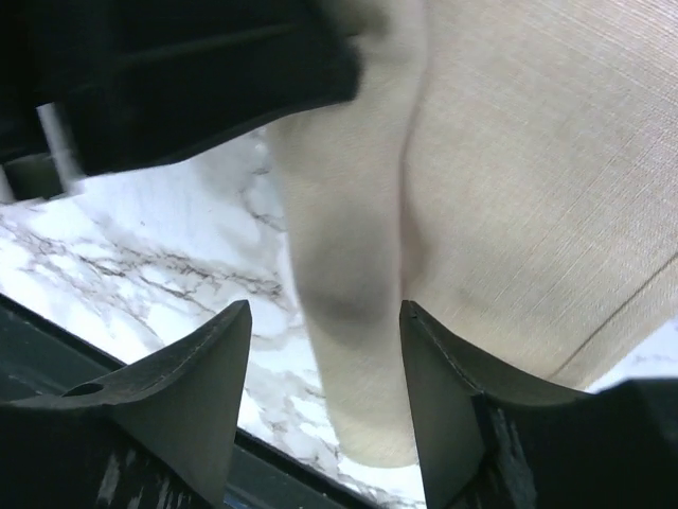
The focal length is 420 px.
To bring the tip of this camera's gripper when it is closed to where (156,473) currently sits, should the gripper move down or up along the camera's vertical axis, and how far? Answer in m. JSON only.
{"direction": "down", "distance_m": 0.019}

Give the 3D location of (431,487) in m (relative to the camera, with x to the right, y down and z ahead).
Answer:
(0.022, 0.056, 0.101)

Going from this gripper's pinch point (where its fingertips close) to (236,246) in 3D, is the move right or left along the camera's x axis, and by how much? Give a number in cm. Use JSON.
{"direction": "left", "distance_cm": 4.6}

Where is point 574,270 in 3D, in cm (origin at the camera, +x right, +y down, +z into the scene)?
(9.3, 0.6, 16.5)

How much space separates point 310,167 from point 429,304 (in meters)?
0.08

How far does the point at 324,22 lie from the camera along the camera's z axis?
0.11 meters

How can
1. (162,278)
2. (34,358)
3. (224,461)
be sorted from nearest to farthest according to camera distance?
(224,461)
(162,278)
(34,358)

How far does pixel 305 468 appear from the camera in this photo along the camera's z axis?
10.55 inches

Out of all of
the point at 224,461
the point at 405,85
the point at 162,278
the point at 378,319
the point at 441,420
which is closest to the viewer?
the point at 441,420

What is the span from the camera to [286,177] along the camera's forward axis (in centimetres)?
16.4

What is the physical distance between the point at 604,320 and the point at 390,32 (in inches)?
5.54

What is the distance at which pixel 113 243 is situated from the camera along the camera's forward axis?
8.95 inches

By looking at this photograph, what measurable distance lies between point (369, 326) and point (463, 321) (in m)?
0.04

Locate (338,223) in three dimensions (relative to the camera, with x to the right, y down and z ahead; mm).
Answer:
(-1, -13, 163)

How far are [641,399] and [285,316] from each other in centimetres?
19.1

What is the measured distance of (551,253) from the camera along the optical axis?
0.16 m

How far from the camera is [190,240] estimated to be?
8.32 inches

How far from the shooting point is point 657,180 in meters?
0.14

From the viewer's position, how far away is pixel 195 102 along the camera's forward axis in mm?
94

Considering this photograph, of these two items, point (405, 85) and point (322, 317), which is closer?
point (405, 85)

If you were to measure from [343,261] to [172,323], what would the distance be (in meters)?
0.13

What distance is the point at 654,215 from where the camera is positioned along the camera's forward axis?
0.15 metres

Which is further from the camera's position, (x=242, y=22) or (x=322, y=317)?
(x=322, y=317)

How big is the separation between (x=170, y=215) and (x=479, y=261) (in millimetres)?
149

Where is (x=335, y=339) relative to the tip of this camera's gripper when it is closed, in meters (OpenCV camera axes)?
(0.003, 0.019, 0.043)

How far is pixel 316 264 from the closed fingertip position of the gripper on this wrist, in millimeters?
32

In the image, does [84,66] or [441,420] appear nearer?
[84,66]
